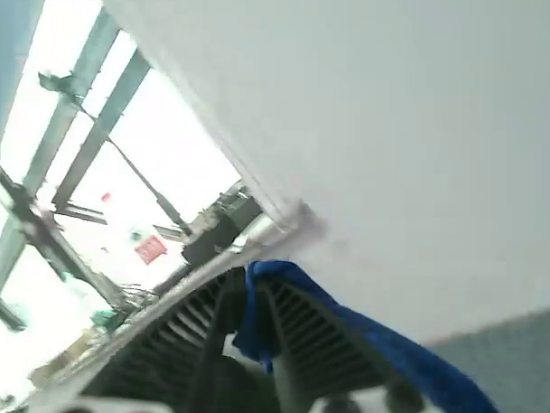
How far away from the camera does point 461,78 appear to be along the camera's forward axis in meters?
0.419

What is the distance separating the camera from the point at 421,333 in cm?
56.7

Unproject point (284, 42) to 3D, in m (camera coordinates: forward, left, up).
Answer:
(0.496, -0.011, 0.200)

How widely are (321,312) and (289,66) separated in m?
0.446

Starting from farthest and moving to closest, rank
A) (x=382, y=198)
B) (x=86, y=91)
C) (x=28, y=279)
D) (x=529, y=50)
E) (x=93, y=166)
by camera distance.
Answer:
(x=28, y=279)
(x=93, y=166)
(x=86, y=91)
(x=382, y=198)
(x=529, y=50)

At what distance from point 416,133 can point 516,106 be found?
0.320 ft

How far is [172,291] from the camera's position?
2.547 feet

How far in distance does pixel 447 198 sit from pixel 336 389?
0.435 m

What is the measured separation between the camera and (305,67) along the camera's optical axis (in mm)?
494

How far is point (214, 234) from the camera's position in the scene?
66.9cm

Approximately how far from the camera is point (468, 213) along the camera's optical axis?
0.467 m

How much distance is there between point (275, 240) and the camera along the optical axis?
58.3 cm

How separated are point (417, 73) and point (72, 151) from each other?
1.076m

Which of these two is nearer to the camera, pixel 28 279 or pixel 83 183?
pixel 83 183

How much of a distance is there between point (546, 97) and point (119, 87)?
917 millimetres

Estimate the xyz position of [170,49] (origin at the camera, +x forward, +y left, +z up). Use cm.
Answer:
(58.0, 14.9, 22.4)

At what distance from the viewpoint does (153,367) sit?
0.280 feet

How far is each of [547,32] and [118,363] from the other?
445mm

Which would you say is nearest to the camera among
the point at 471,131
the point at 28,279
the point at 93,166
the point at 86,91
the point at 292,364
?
the point at 292,364

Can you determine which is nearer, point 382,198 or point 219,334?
point 219,334

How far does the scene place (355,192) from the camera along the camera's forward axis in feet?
1.723

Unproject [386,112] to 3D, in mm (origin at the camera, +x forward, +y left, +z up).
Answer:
(467, -128, 108)

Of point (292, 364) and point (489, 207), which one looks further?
point (489, 207)
